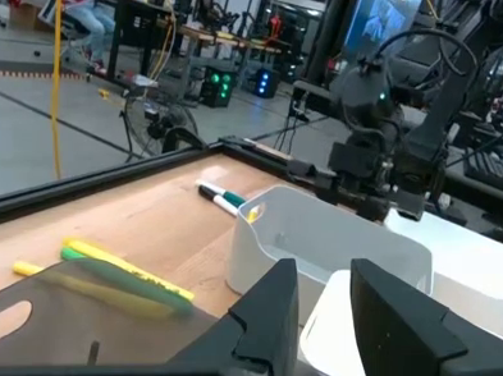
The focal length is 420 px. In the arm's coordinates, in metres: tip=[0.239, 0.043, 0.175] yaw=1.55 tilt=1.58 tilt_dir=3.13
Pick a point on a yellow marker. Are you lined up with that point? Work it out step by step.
Yellow marker: pixel (86, 248)
Spot straight below the gripper: below the picture
Error right in the picture ≈ -0.147 m
Error up in the picture ≈ 0.249 m
Picture right, in the arm's axes = (cos(yaw), sin(yaw)) = (cos(1.55), sin(1.55)) = (0.021, 1.000)
Picture up, in the arm's axes = (-sin(yaw), cos(yaw)) = (-1.000, 0.021)
Move = error right * picture right + error up * picture up = -0.147 * (0.021, 1.000) + 0.249 * (-1.000, 0.021) = (-0.252, -0.142) m
Target = tip + move = (0.239, 0.043) + (-0.252, -0.142) = (-0.013, -0.099) m
Length of the move = sqrt((-0.252)^2 + (-0.142)^2) = 0.289 m
Lined up (within 0.02 m)? 0.289 >= 0.02, so no
